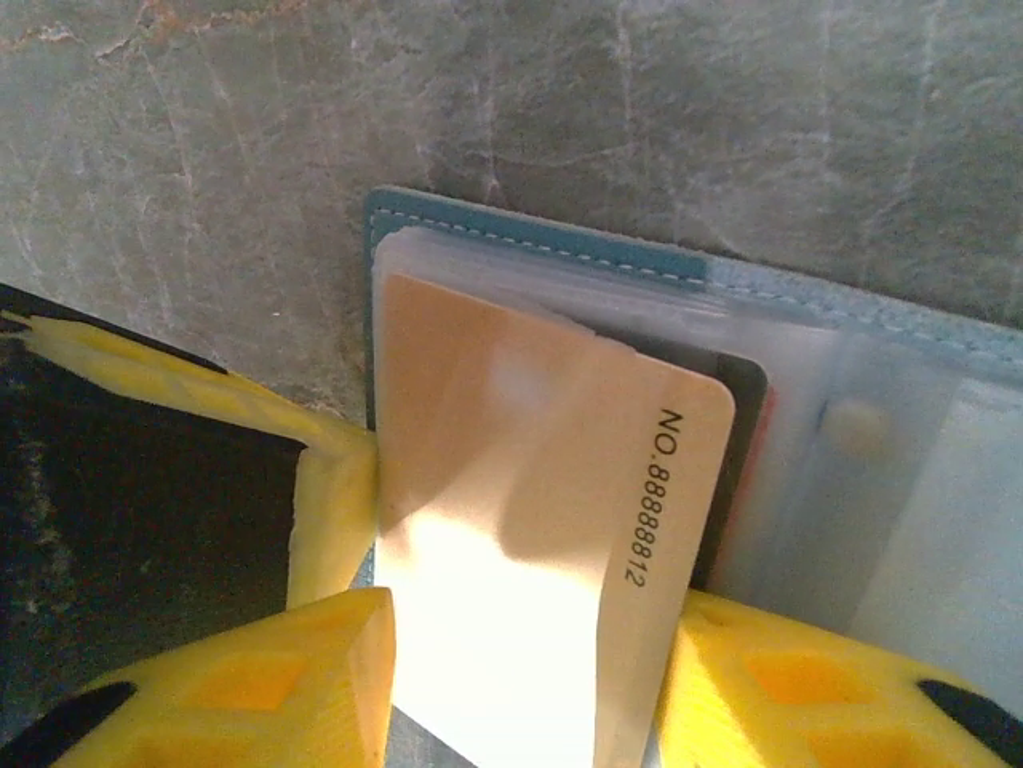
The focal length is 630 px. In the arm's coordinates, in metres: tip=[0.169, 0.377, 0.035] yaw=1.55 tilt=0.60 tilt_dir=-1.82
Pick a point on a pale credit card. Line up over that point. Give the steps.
Pale credit card: at (512, 464)
Going straight down, the gripper lands at: (530, 603)
Error right in the picture ≈ -0.003 m
Error up in the picture ≈ 0.023 m
Picture right, in the arm's axes = (cos(yaw), sin(yaw)) = (cos(1.55), sin(1.55)) = (0.021, 1.000)
Picture up, in the arm's axes = (-sin(yaw), cos(yaw)) = (-1.000, 0.021)
Move = error right × picture right + error up × picture up = -0.003 × (0.021, 1.000) + 0.023 × (-1.000, 0.021) = (-0.023, -0.003) m
Target = tip + move = (0.169, 0.377) + (-0.023, -0.003) = (0.146, 0.374) m
Length of the move = √((-0.023)² + (-0.003)²) = 0.023 m
Already lined up (within 0.02 m)? 0.023 ≥ 0.02, so no
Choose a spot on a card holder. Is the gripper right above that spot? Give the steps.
Card holder: at (528, 240)
Going straight down, the gripper lands at: (530, 603)
Error right in the picture ≈ -0.007 m
Error up in the picture ≈ 0.053 m
Picture right, in the arm's axes = (cos(yaw), sin(yaw)) = (cos(1.55), sin(1.55)) = (0.021, 1.000)
Picture up, in the arm's axes = (-sin(yaw), cos(yaw)) = (-1.000, 0.021)
Move = error right × picture right + error up × picture up = -0.007 × (0.021, 1.000) + 0.053 × (-1.000, 0.021) = (-0.053, -0.006) m
Target = tip + move = (0.169, 0.377) + (-0.053, -0.006) = (0.116, 0.371) m
Length of the move = √((-0.053)² + (-0.006)²) = 0.053 m
Lined up (within 0.02 m)? 0.053 ≥ 0.02, so no
